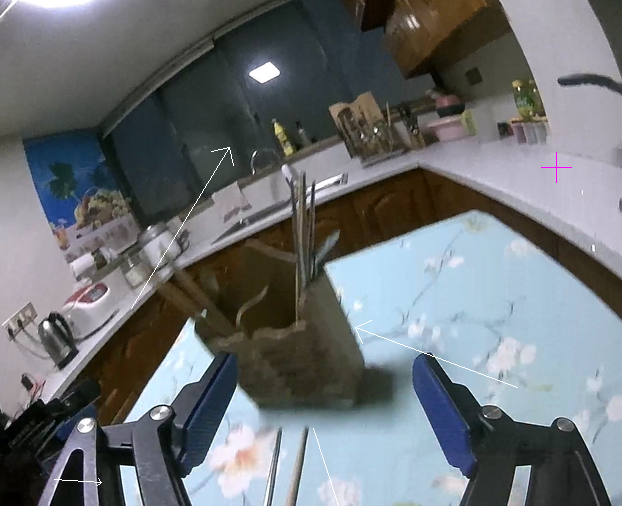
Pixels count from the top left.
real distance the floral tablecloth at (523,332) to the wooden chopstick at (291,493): 29 centimetres
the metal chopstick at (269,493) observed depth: 20 centimetres
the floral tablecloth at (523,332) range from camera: 23 centimetres
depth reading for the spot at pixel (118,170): 205 centimetres
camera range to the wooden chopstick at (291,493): 19 centimetres
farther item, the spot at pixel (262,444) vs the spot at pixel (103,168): the spot at pixel (103,168)
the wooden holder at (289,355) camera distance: 25 centimetres
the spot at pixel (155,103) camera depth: 188 centimetres
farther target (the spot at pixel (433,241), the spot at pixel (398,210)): the spot at pixel (398,210)
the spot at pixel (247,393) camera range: 31 centimetres
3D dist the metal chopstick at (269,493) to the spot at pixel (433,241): 49 centimetres
